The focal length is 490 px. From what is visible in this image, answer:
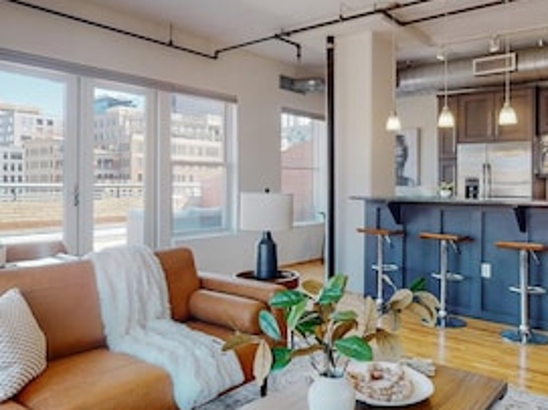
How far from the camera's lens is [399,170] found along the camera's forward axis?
291 inches

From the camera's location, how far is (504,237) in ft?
14.0

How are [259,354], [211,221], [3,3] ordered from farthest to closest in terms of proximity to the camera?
[211,221] → [3,3] → [259,354]

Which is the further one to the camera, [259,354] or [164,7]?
[164,7]

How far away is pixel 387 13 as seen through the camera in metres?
4.57

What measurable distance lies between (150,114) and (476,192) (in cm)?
362

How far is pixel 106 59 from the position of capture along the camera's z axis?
15.9ft

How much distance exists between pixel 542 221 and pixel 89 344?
11.7 ft

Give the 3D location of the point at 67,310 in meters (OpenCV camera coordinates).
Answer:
(-1.02, 0.52, 2.54)

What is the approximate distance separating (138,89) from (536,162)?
492cm

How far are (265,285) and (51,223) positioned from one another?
2639mm

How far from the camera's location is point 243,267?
21.1ft

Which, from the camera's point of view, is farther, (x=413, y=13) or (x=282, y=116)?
(x=282, y=116)

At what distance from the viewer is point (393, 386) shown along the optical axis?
6.01 feet

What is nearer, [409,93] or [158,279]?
[158,279]

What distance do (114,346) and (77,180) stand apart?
2.67 metres

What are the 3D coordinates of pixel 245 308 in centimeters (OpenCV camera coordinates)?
(-14, 57, 278)

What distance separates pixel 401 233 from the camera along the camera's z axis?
4898 millimetres

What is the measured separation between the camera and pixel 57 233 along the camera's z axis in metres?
4.75

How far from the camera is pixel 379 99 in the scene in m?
5.26

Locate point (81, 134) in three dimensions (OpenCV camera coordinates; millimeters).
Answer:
(-1846, -704, 4857)

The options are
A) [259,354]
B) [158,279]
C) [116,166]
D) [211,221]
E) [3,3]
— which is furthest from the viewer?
[211,221]

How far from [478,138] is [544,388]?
13.4ft
